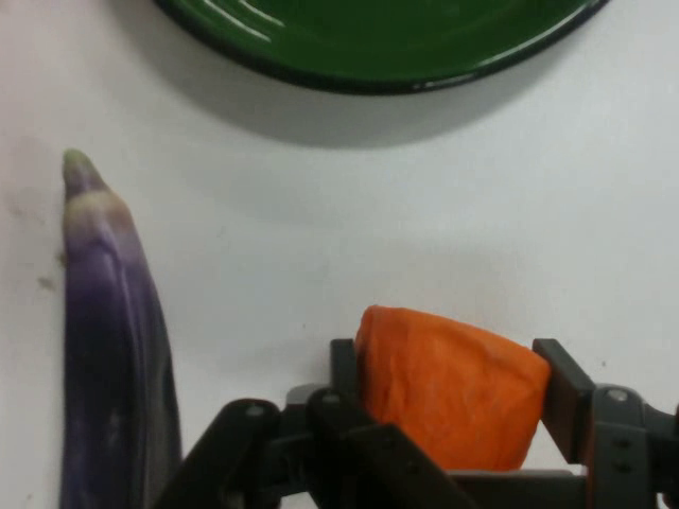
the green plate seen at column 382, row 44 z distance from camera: 26.0 cm
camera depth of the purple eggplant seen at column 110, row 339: 21.9 cm
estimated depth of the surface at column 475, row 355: 15.8 cm
